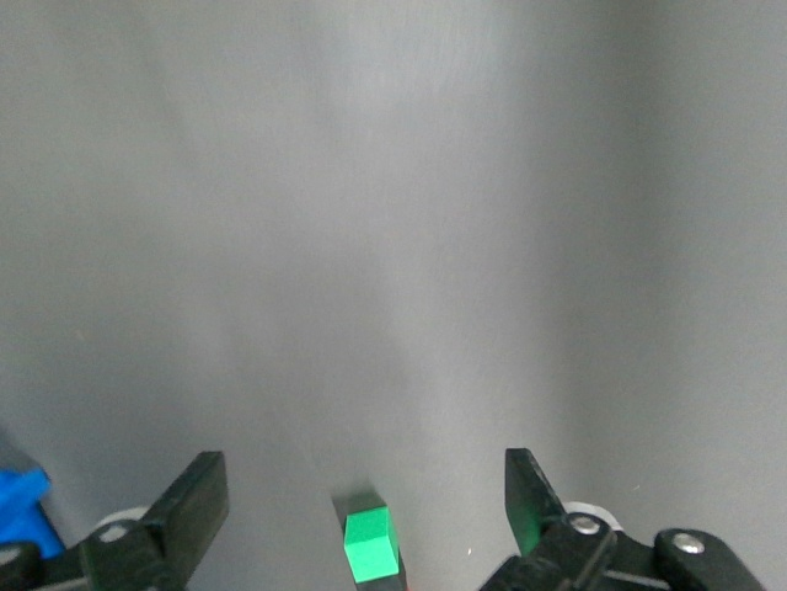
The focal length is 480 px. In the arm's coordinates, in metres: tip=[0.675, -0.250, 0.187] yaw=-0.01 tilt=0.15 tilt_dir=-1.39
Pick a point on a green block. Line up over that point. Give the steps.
Green block: pixel (370, 534)
Where the gripper would land: (375, 323)
Offset right in the picture ≈ -0.008 m
Offset up in the picture ≈ -0.160 m
Picture right, in the arm's axes = (cos(yaw), sin(yaw)) = (cos(-0.01), sin(-0.01)) = (1.000, -0.010)
Picture up, in the arm's axes = (-sin(yaw), cos(yaw)) = (0.010, 1.000)
Move = offset right × picture right + offset up × picture up = -0.008 × (1.000, -0.010) + (-0.160) × (0.010, 1.000) = (-0.010, -0.160) m
New position = tip + move = (0.675, -0.250) + (-0.010, -0.160) = (0.665, -0.410) m
Distance to move = √((-0.010)² + (-0.160)²) = 0.160 m
Already lined up (within 0.02 m)? 0.160 ≥ 0.02, so no
